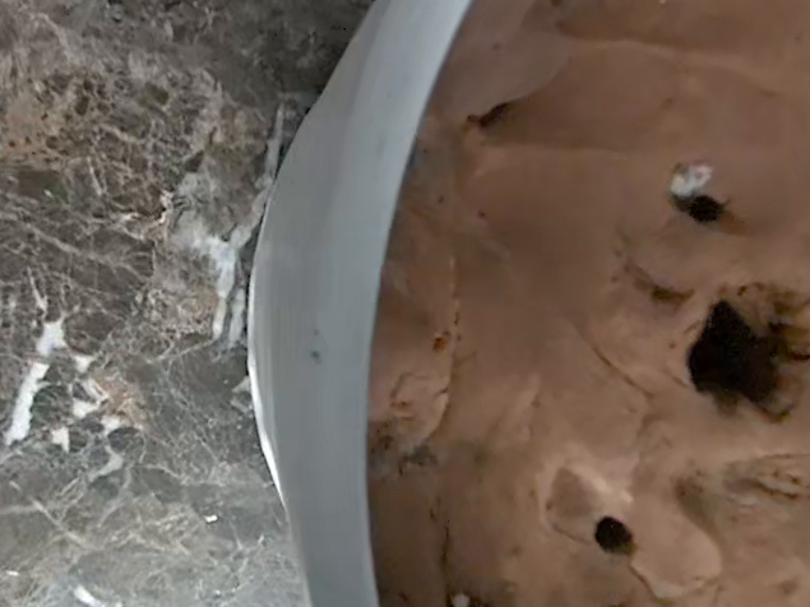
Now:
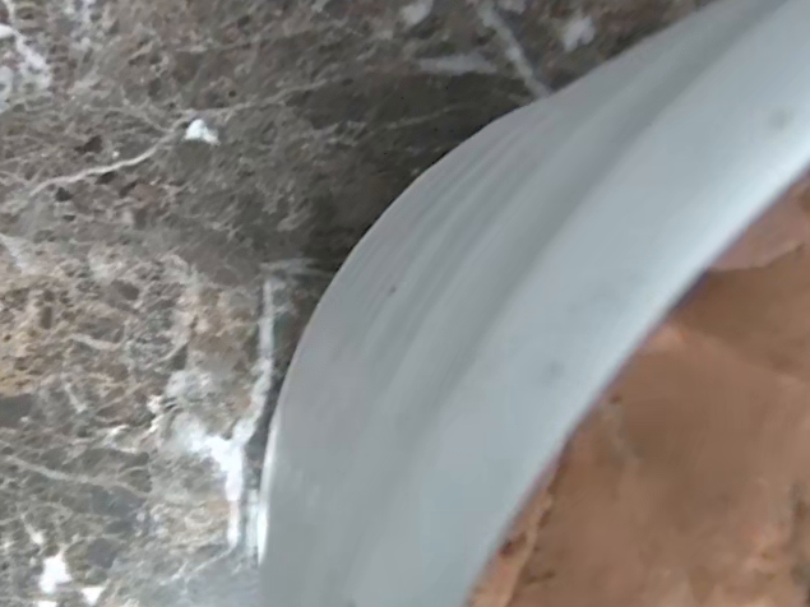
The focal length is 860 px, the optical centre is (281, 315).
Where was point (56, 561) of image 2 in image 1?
[55, 327]
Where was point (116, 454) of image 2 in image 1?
[125, 238]
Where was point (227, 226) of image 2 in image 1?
[254, 54]
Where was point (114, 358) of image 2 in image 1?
[136, 152]
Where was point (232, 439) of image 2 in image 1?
[229, 242]
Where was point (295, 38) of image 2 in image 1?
out of view
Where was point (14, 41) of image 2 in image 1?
out of view
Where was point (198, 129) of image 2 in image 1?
out of view
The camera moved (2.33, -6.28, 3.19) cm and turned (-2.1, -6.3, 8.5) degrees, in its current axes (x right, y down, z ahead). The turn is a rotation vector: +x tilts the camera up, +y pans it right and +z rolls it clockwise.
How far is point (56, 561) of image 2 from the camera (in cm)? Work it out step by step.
Same point in image 1: (55, 327)
Lens distortion: small, but non-square pixels can throw off triangulation
Depth by eye ~ 24.0 cm
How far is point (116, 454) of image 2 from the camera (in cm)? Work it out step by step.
Same point in image 1: (125, 238)
Lens distortion: small, but non-square pixels can throw off triangulation
Depth by eye ~ 23.7 cm
